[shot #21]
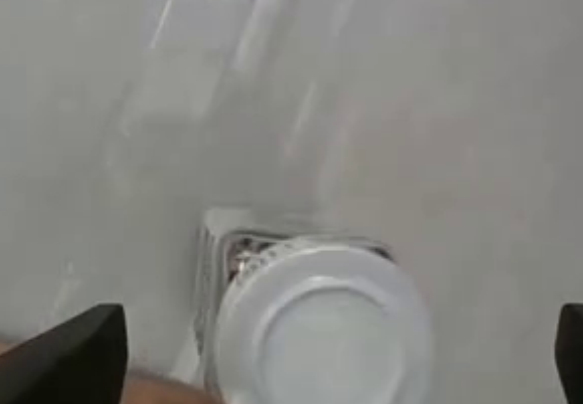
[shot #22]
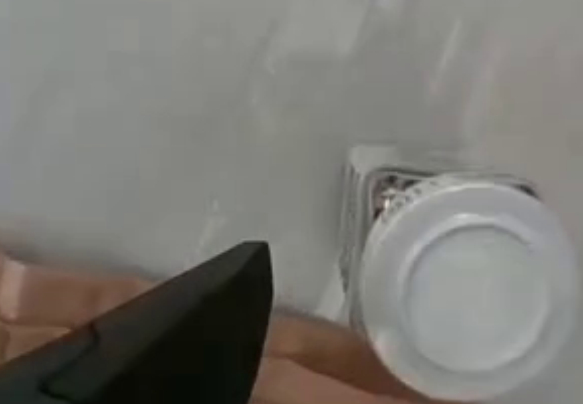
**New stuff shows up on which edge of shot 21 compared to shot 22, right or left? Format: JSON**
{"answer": "right"}

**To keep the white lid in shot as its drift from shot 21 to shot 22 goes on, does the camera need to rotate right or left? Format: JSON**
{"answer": "right"}

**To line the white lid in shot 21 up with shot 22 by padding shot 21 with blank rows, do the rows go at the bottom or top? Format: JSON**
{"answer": "bottom"}

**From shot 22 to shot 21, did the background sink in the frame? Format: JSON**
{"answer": "yes"}

